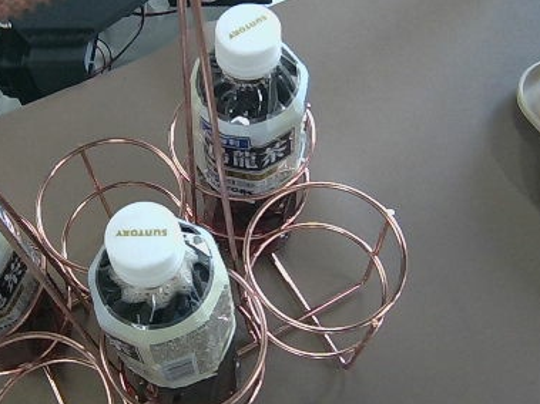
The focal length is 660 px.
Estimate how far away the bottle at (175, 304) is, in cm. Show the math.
Physical size ≈ 6.0 cm
Opposite edges: (98, 322), (232, 292)
Size in the image = √((232 - 98)² + (322 - 292)²) = 137 px
Distance from the camera = focal length × physical size / size in the image = 660 × 6.0 / 137 = 28.9 cm
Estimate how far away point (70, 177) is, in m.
0.52
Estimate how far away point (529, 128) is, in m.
0.51
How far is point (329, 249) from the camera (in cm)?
47.9
